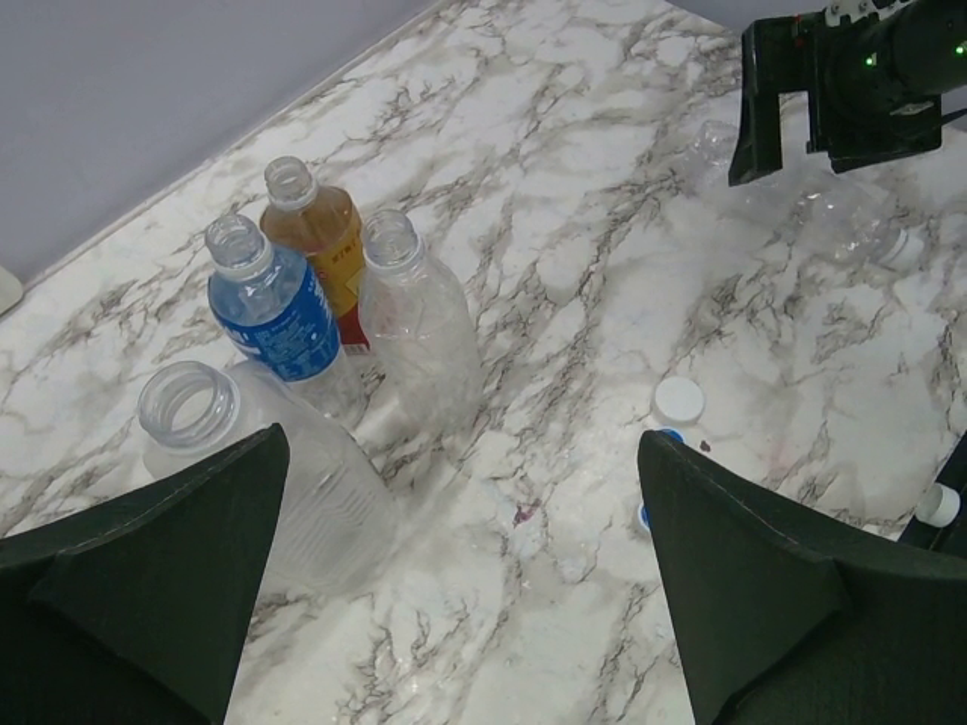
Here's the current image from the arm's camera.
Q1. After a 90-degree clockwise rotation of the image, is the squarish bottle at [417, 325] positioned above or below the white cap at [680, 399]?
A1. Above

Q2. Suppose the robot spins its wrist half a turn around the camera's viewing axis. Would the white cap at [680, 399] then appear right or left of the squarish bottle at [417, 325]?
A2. Left

